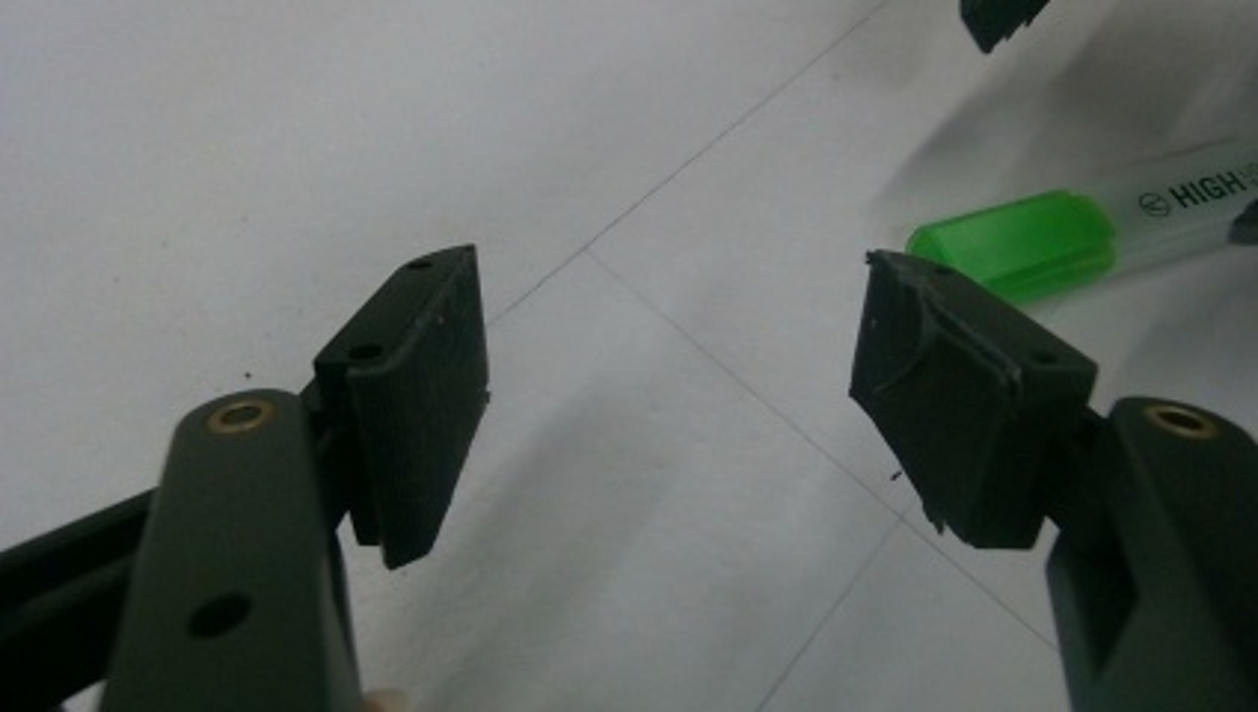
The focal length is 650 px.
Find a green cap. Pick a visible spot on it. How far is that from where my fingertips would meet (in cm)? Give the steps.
Where the fingertips would meet: pixel (657, 328), depth: about 10.8 cm
Green cap: pixel (1028, 244), depth: about 14.5 cm
Ahead = object depth - fingertip depth = 14.5 - 10.8 = 3.7 cm
Right of the fingertips: about 8.6 cm
Down from the fingertips: about -2.1 cm
Straight-line distance = sqrt(ahead^2 + right^2 + down^2) = sqrt(3.7^2 + 8.6^2 + (-2.1)^2) = 9.6 cm
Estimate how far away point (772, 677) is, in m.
0.118
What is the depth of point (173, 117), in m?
0.166
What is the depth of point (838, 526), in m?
0.131
